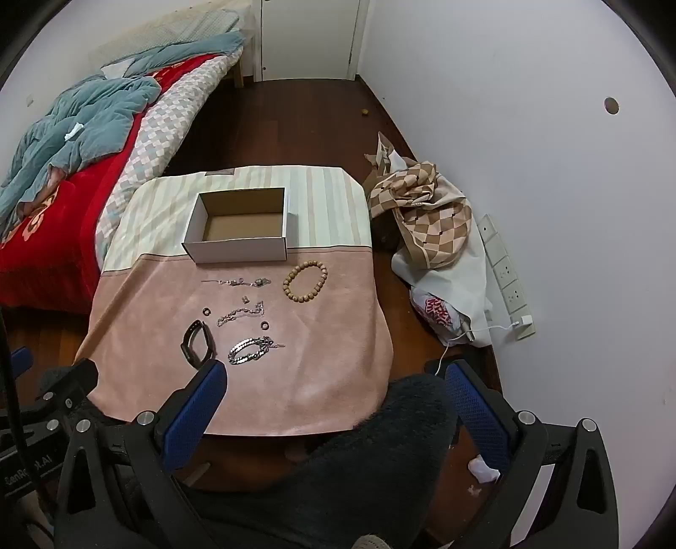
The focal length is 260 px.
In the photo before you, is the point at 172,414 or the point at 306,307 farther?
the point at 306,307

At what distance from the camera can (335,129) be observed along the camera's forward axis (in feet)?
4.706

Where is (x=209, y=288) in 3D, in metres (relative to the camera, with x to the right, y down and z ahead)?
(-0.224, 0.002, 0.426)

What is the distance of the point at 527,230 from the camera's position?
62.2 centimetres

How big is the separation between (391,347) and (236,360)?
26.8 centimetres

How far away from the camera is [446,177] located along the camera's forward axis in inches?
39.95

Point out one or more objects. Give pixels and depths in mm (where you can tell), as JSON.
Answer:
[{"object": "plastic bag", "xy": [439, 316], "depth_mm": 761}, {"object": "chunky silver chain bracelet", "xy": [249, 351]}, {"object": "black wristband", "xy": [195, 342], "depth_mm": 382}, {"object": "empty white cardboard box", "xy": [238, 251], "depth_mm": 424}, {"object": "wooden bead bracelet", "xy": [305, 281]}, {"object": "low table", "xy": [330, 380], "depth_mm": 383}]

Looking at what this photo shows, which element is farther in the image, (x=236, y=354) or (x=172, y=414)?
(x=236, y=354)

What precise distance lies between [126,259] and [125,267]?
20mm

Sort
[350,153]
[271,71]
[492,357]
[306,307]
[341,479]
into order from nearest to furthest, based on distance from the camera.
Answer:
[341,479] < [306,307] < [492,357] < [350,153] < [271,71]

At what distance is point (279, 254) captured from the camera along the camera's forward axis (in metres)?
0.447

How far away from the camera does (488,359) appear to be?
2.737ft

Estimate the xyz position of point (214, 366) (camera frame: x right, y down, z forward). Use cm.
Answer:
(-5.1, 3.3, 9.7)

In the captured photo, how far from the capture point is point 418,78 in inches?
39.39

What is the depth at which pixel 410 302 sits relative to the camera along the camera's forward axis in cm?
95.1

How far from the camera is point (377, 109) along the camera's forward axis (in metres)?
1.610

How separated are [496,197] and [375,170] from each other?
1.605 feet

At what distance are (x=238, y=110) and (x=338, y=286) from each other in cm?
178.7
